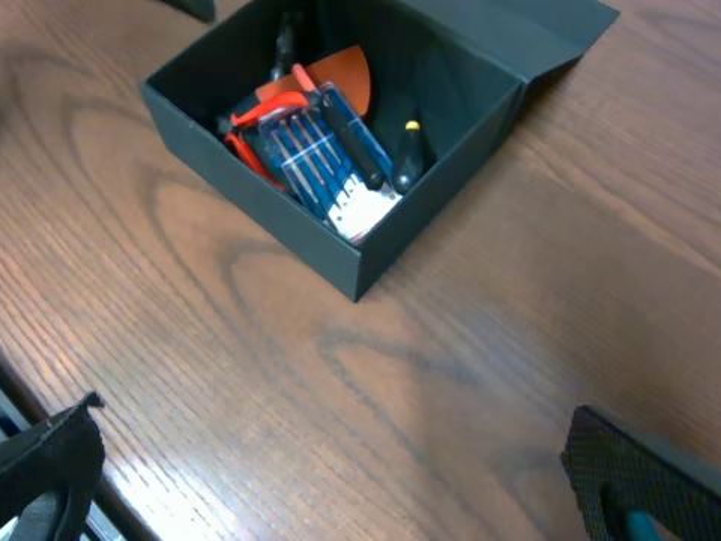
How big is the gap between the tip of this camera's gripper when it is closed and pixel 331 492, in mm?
223

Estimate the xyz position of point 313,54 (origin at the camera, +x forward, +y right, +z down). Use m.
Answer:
(0.437, -0.043, -0.195)

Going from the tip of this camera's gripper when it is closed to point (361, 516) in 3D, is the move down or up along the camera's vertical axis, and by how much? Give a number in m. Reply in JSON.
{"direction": "down", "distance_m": 0.112}

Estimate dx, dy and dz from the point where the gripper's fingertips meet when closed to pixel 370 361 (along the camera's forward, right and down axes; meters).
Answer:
(0.235, 0.012, 0.027)

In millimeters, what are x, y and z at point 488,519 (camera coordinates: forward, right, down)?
(295, 76, 148)

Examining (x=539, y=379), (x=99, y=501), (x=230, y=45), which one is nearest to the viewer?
(x=99, y=501)

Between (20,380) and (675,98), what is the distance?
0.577 meters

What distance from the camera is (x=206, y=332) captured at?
329 mm

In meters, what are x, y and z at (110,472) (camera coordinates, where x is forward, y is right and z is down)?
(0.288, -0.153, 0.124)

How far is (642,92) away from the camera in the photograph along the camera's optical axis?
0.456 meters

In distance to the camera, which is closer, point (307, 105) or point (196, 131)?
point (196, 131)

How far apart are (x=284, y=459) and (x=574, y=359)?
20.5cm

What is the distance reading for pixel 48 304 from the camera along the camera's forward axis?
329mm

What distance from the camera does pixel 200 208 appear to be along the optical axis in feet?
1.214

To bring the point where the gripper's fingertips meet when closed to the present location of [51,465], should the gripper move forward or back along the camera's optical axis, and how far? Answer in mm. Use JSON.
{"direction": "back", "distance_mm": 17}

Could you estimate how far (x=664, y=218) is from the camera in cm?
39.7

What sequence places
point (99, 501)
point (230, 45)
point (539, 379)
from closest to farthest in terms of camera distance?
point (99, 501) < point (539, 379) < point (230, 45)

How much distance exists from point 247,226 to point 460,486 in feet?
0.757

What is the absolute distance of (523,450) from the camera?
314 millimetres

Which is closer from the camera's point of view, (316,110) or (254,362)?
(254,362)

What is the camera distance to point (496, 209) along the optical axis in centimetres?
39.0

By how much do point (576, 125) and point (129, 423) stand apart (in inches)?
16.62

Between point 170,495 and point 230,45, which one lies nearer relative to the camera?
point 170,495

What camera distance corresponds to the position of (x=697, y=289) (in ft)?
1.221

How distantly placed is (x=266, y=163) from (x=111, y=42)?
211 mm

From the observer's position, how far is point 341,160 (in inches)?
14.33

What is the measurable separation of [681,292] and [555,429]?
148 millimetres
